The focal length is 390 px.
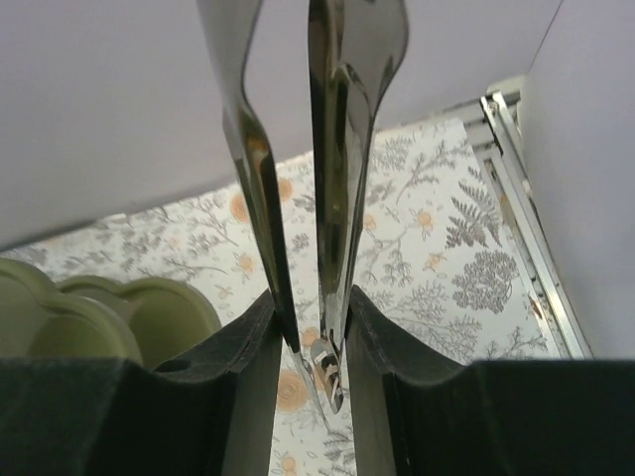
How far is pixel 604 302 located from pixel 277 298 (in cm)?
34.5

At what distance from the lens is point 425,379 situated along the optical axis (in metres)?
0.04

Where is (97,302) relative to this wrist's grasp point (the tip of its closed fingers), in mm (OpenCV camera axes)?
(-165, 27, 143)

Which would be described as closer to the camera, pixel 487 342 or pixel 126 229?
pixel 487 342

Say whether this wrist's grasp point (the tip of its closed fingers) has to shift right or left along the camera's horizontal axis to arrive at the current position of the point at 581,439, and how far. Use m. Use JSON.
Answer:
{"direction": "right", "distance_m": 0.022}

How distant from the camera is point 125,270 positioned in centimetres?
44.9

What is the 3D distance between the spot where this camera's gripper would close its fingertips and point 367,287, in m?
0.25

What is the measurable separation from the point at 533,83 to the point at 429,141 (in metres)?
0.12

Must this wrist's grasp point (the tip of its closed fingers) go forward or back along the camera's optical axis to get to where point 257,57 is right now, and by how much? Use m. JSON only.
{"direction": "forward", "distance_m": 0.149}

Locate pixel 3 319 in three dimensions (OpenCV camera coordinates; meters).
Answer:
(-0.247, 0.061, 0.302)

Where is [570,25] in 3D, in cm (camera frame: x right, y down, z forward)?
(20.7, -17.8, 31.7)

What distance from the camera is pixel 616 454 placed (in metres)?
0.03

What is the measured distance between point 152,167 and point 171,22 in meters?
0.18

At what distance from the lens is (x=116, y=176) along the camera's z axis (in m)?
0.40

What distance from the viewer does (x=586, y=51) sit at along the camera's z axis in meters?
0.30

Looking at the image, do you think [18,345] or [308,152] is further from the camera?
[308,152]

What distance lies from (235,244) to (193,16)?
23.4cm

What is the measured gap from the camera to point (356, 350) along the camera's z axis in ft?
0.33

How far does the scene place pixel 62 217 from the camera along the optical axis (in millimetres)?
451

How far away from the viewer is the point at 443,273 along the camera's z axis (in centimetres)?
38.2

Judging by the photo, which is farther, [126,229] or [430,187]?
[126,229]

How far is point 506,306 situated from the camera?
36.3 cm

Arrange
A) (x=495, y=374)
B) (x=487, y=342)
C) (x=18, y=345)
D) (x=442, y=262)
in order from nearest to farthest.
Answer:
(x=495, y=374) → (x=18, y=345) → (x=487, y=342) → (x=442, y=262)

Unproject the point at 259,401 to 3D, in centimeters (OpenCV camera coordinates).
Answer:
(-1.3, 3.4, 8.3)

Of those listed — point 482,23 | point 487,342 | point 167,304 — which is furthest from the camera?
point 167,304

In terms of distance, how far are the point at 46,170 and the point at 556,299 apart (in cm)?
49.6

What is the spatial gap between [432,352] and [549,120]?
15.06 inches
